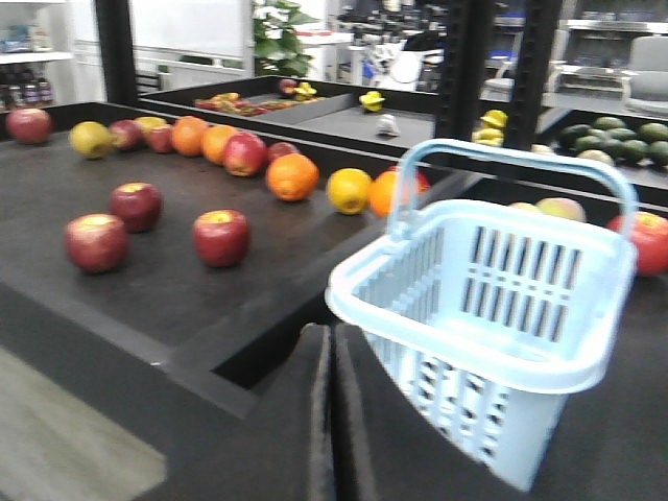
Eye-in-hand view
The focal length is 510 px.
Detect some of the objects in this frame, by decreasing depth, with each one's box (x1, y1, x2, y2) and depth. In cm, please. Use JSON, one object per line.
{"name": "red apple", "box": [279, 78, 297, 97], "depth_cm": 206.5}
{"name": "green avocado", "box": [592, 116, 627, 130], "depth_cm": 148.7}
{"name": "green avocado", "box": [557, 124, 591, 149], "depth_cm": 137.8}
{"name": "yellow fruit", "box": [135, 116, 167, 137], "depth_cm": 133.0}
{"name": "red apple", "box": [5, 109, 53, 144], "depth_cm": 130.5}
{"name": "red apple", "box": [109, 119, 144, 151], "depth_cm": 127.7}
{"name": "red apple", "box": [146, 124, 174, 153], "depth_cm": 127.6}
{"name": "orange fruit", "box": [171, 116, 209, 157], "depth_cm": 124.3}
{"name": "yellow fruit", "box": [69, 121, 114, 160], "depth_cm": 119.9}
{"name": "orange fruit", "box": [201, 124, 238, 166], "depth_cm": 118.3}
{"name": "red apple", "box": [267, 142, 300, 164], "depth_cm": 112.4}
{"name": "red apple", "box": [222, 132, 267, 176], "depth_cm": 110.7}
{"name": "orange fruit", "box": [265, 153, 319, 201], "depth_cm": 96.5}
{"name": "yellow fruit", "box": [326, 168, 373, 215], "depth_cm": 91.2}
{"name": "red apple", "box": [110, 182, 163, 233], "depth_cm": 81.5}
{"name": "red apple", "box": [193, 209, 250, 267], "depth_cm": 70.6}
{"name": "red apple", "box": [65, 214, 128, 273], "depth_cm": 68.0}
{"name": "white plastic basket", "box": [326, 139, 637, 491], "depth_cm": 59.6}

